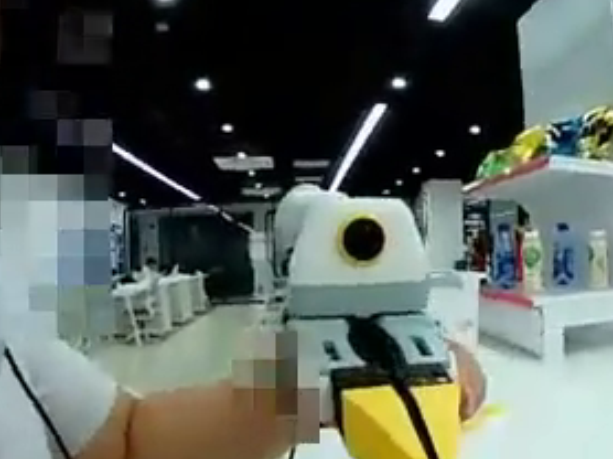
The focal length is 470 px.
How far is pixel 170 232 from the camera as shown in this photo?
21.232 feet

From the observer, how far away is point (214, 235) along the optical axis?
6494 millimetres

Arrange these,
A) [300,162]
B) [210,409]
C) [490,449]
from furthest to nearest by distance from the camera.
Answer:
[300,162]
[490,449]
[210,409]

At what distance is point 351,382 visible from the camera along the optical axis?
0.189m

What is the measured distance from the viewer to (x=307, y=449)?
2.202 ft

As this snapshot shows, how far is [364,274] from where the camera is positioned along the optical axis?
245 millimetres

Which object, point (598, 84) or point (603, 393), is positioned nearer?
point (603, 393)

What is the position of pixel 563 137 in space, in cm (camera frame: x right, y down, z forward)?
(70.9, -27.5, 114.9)

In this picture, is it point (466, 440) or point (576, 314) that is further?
point (576, 314)

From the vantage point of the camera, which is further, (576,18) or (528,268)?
(576,18)

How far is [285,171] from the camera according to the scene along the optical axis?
6045 millimetres

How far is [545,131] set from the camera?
3.918ft

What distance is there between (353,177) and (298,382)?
5.681 meters

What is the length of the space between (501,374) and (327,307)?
2.892 ft

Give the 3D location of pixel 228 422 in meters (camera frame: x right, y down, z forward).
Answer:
(-0.068, 0.146, 0.338)

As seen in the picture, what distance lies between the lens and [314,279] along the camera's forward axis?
0.811 feet

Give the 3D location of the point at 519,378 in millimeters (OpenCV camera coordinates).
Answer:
(458, 332, 906)

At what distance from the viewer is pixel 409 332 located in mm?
227

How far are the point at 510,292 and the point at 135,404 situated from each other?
1.105 metres

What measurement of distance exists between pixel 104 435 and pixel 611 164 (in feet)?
4.203

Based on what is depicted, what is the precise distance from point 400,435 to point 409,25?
11.990 ft

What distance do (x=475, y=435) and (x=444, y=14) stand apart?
265.6 cm

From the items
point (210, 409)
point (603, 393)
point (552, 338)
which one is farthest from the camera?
point (552, 338)
